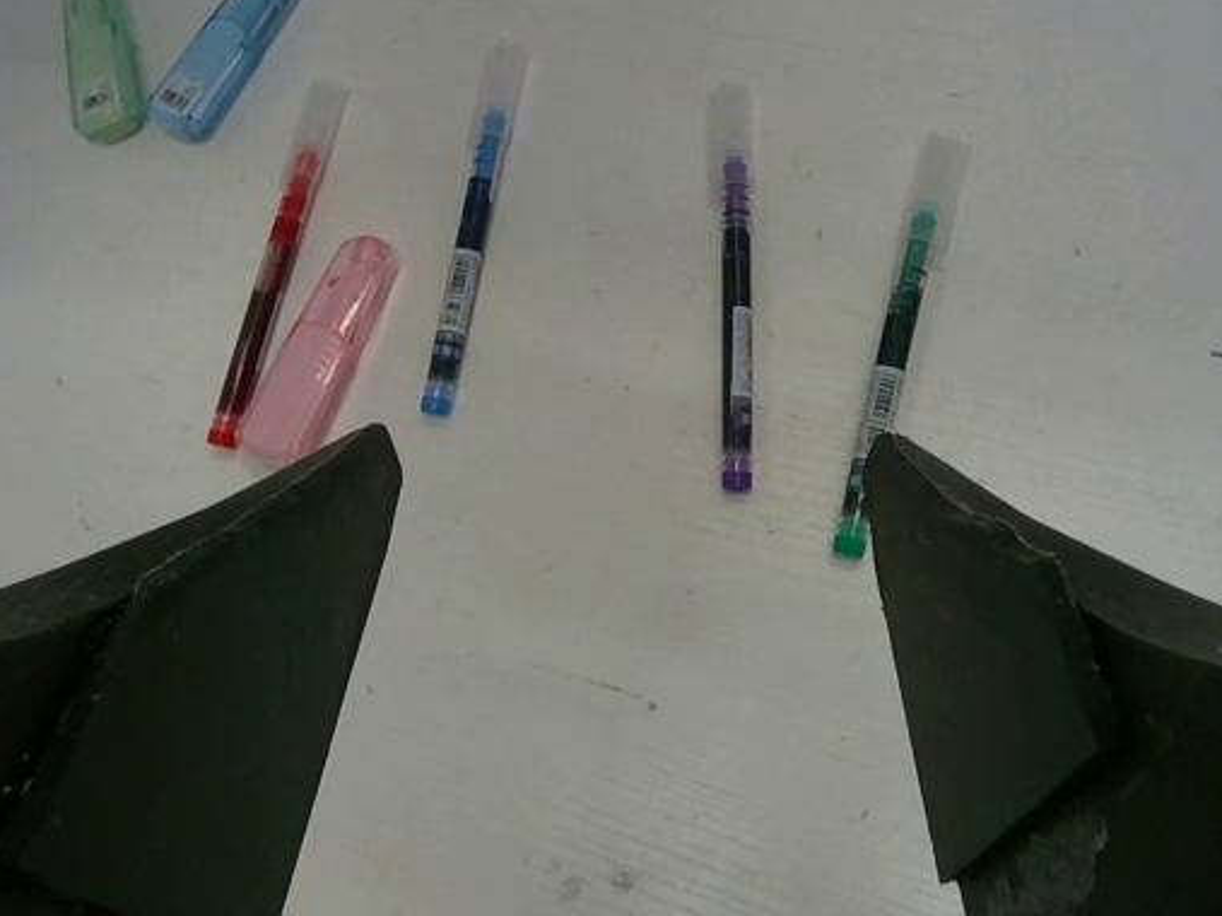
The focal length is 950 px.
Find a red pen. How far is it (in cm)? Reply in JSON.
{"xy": [326, 97], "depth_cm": 36.5}
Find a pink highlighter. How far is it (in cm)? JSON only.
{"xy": [307, 384], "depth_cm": 31.8}
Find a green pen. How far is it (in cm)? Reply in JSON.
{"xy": [97, 18], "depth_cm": 38.2}
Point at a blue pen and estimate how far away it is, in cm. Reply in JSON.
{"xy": [509, 61], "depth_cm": 35.6}
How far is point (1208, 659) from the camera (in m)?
0.06
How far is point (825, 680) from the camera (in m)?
0.28
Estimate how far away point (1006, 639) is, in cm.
9.0
